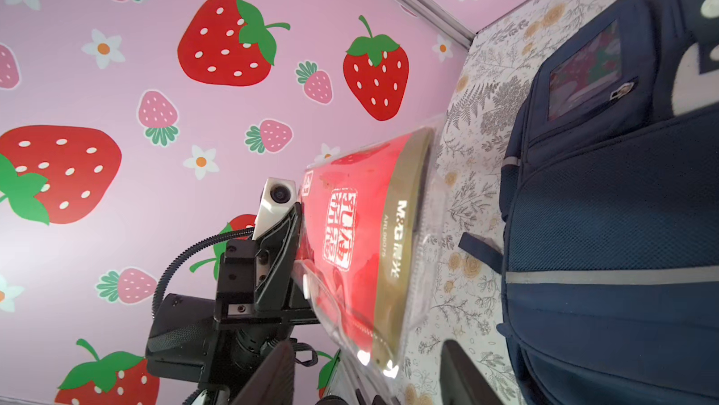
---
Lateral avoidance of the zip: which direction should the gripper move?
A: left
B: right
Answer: A
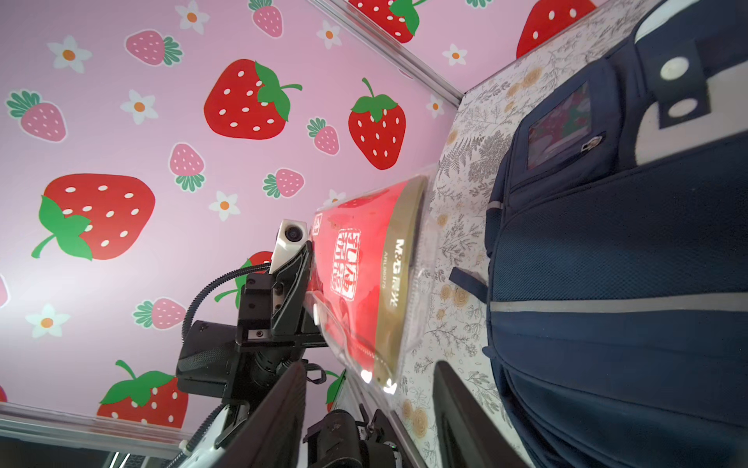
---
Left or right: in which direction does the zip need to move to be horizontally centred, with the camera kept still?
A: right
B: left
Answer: B
